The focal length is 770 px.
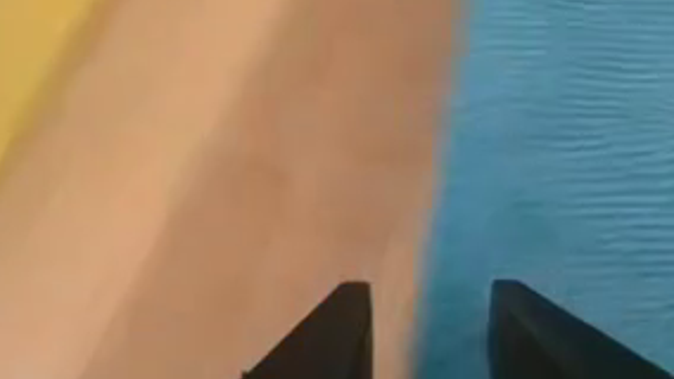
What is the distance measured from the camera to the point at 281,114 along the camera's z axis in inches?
6.44

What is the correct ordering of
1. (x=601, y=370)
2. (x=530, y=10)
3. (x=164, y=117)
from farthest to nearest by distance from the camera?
1. (x=164, y=117)
2. (x=530, y=10)
3. (x=601, y=370)

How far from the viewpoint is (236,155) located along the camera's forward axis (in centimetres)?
16.2

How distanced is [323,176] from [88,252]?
53 millimetres

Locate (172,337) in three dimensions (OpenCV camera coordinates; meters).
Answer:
(-0.031, 0.028, 0.146)

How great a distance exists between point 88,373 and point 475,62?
96mm

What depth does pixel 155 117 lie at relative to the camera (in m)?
0.175

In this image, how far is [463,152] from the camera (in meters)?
0.140

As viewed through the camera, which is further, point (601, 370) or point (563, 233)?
point (563, 233)

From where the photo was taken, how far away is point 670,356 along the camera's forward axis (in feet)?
0.376

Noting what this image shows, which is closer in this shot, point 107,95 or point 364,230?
point 364,230

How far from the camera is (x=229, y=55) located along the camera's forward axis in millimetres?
177

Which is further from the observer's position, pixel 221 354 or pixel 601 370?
pixel 221 354

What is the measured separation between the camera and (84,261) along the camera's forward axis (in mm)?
162

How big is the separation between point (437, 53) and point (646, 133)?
4.6 cm

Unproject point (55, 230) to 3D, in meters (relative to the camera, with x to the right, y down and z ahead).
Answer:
(-0.061, 0.009, 0.169)

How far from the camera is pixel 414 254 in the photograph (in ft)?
0.454

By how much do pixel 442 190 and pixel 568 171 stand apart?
0.073 feet

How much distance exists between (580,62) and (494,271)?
44 mm

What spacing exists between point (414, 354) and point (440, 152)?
0.128 feet

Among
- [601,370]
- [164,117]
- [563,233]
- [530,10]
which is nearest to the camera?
[601,370]

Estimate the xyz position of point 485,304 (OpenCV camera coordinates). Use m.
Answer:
(0.025, 0.019, 0.126)

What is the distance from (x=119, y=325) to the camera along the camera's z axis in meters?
0.151
